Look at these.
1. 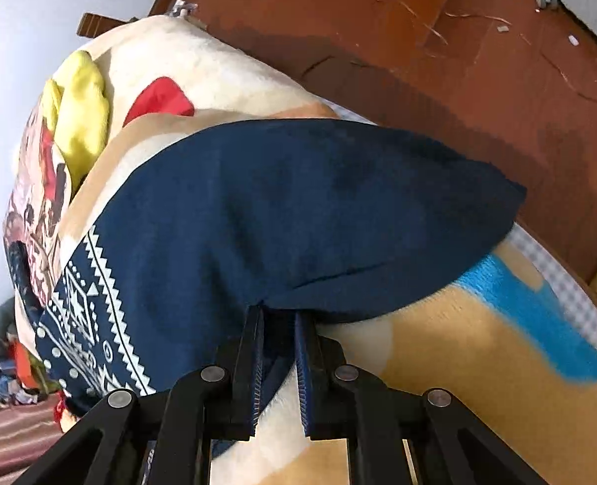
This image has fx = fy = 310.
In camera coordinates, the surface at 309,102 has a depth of 21.2 cm.
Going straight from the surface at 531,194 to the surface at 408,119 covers 29.8 cm.
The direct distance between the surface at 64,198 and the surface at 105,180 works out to 16.0 cm.
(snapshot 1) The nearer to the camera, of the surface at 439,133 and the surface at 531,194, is the surface at 531,194.
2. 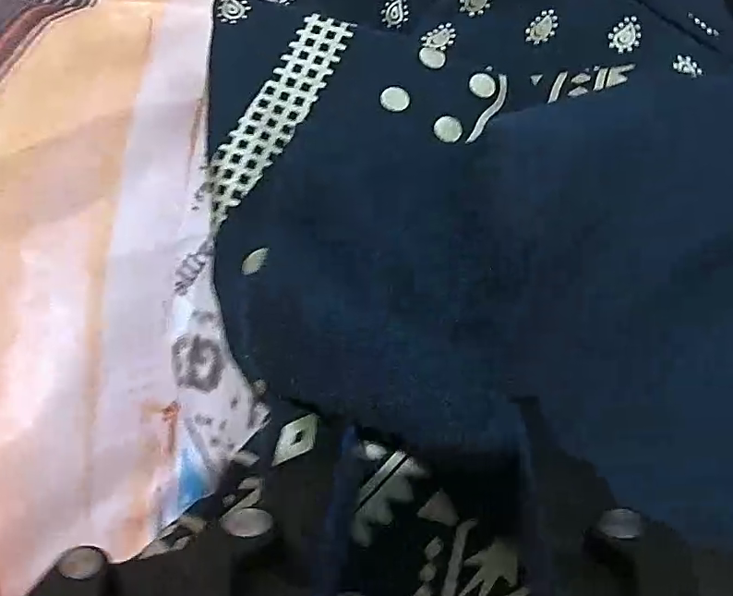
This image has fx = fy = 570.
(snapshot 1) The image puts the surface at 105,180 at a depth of 15.1 cm.
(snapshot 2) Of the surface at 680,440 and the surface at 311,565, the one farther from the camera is the surface at 680,440.
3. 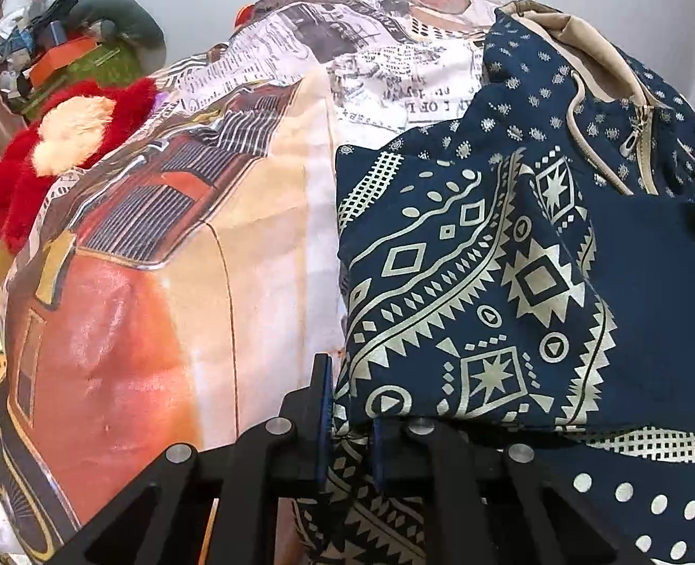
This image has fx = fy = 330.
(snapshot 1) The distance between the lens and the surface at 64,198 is 24.6 cm.
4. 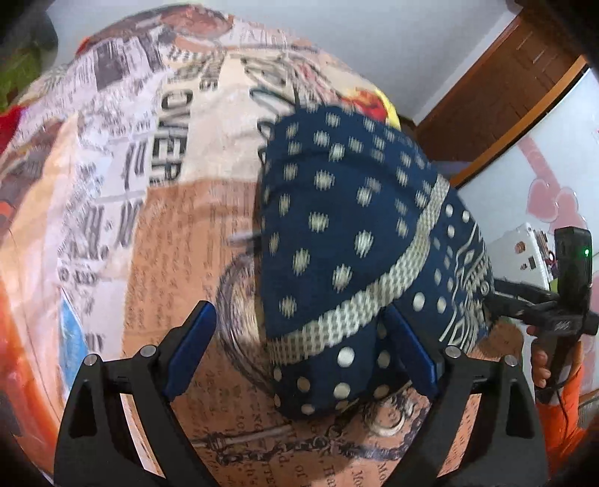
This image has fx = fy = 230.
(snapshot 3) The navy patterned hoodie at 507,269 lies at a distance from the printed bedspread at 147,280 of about 15.8 cm.
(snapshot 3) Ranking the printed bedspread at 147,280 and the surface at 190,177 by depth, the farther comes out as the surface at 190,177.
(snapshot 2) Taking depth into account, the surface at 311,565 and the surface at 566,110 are 11.1 cm apart.
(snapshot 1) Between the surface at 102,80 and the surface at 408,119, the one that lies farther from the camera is the surface at 408,119.
